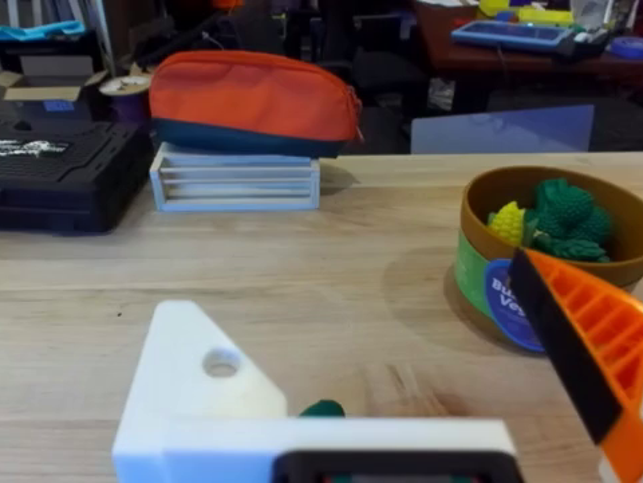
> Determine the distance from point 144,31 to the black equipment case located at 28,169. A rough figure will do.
~352 cm
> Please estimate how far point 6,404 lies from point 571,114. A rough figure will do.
That's roughly 175 cm.
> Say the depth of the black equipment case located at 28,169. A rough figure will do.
48 cm or so.
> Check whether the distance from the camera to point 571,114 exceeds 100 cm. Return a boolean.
true
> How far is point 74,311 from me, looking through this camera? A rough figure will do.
It's roughly 41 cm from the lens.
